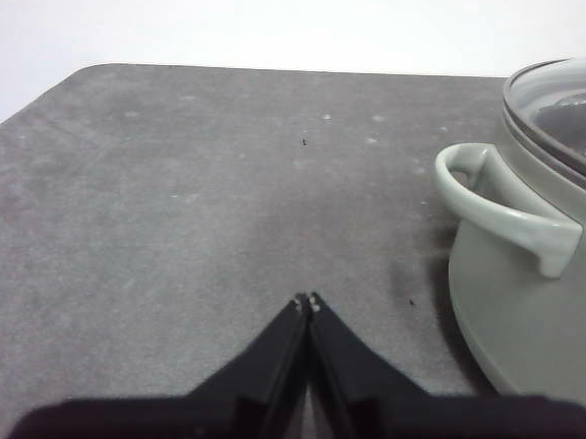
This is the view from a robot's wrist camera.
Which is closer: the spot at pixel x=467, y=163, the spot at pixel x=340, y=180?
the spot at pixel x=467, y=163

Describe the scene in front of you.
I'm looking across a mostly bare, dark grey surface with a few light marks and tiny dark specks on it. A pale, rounded appliance with a side handle and a clear top is partly in view on the right. My dark gripper fingers reach in from the bottom, and the background is plain white.

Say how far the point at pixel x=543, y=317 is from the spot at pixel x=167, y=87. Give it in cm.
59.0cm

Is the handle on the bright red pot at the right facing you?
The pot-like appliance on the right isn't bright red; it's a pale greyish green, and its handle sticks out on the left side.

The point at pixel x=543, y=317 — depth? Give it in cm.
19.1cm

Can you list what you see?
I see a pale pot-like appliance with a handle and a clear lid, a dark grey tabletop, a white background, and my black gripper.

